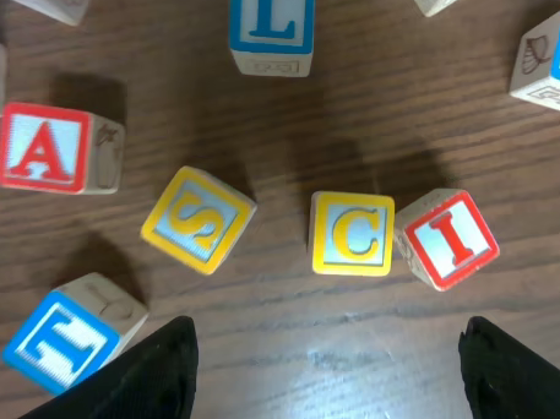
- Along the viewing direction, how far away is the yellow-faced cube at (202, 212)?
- roughly 143 mm
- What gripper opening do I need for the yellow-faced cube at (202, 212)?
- roughly 31 mm
